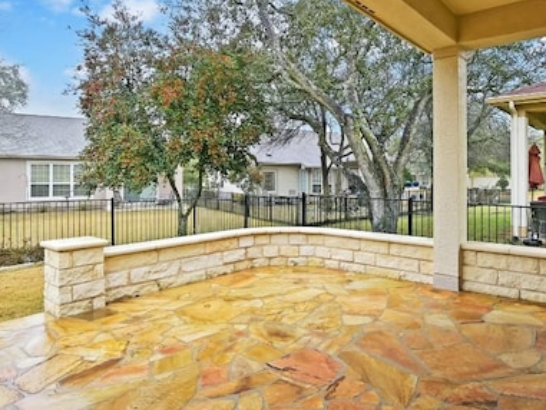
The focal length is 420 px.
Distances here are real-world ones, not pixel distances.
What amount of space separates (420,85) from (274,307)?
282 inches

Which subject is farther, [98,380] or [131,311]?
[131,311]

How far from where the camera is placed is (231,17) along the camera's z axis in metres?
9.11

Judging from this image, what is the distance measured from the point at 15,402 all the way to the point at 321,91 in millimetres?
7915

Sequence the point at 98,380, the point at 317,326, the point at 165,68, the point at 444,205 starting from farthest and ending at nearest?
the point at 165,68, the point at 444,205, the point at 317,326, the point at 98,380

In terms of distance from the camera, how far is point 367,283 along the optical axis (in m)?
4.76

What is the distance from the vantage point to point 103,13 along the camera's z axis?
8946mm

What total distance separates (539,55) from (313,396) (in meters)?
10.2

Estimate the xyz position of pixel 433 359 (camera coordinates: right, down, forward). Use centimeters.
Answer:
(113, 108, 283)

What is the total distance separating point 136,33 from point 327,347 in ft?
26.8

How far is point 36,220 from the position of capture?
392 inches

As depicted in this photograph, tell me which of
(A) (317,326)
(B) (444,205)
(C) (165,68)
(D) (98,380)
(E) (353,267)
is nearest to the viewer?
(D) (98,380)

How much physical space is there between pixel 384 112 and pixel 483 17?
5.93 meters

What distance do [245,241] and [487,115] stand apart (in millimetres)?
9489

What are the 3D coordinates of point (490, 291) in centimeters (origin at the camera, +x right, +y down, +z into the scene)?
(230, 92, 412)

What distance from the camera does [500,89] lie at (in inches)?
384

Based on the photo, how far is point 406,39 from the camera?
4097mm

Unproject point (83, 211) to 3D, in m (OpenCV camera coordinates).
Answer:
(-4.25, 0.12, 10.45)

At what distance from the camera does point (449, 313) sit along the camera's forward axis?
12.1ft

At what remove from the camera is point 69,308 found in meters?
4.07

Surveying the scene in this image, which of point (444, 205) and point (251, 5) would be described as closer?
point (444, 205)

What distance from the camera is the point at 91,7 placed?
29.0ft

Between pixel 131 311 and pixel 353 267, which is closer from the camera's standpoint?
pixel 131 311
